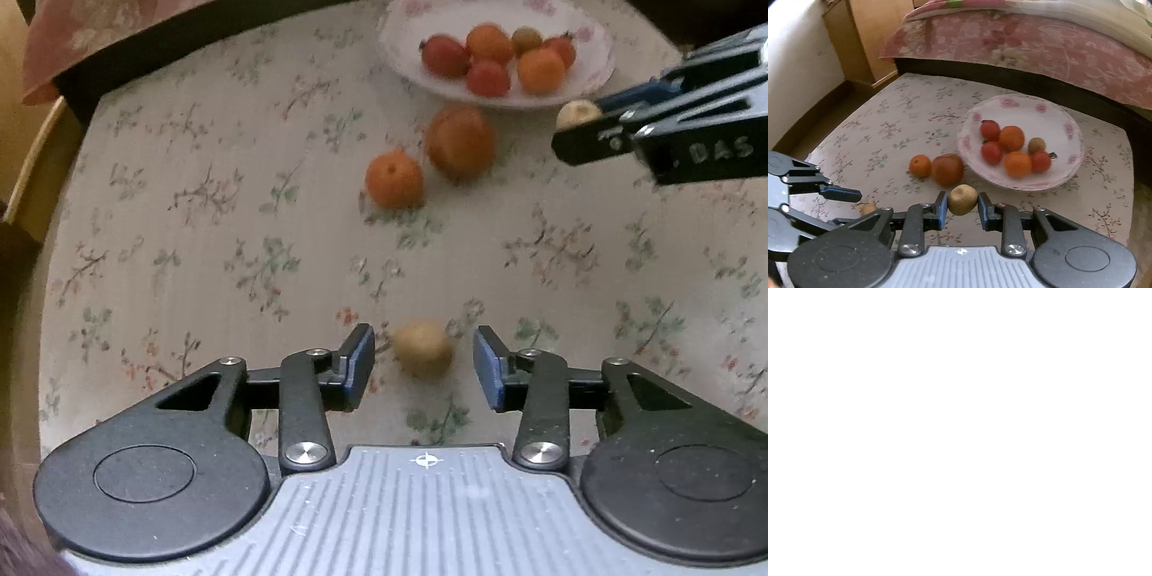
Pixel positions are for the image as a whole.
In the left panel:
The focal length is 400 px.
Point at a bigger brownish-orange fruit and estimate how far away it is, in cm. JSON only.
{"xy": [461, 141], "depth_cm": 21.3}
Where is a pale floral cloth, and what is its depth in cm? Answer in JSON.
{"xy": [213, 202], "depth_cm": 23.5}
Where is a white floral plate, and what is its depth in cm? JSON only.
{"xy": [588, 42], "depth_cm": 27.7}
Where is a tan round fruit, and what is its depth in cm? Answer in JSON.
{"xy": [579, 112], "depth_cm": 17.6}
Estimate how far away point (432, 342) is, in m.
0.163
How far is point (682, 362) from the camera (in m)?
0.181
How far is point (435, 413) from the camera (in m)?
0.176
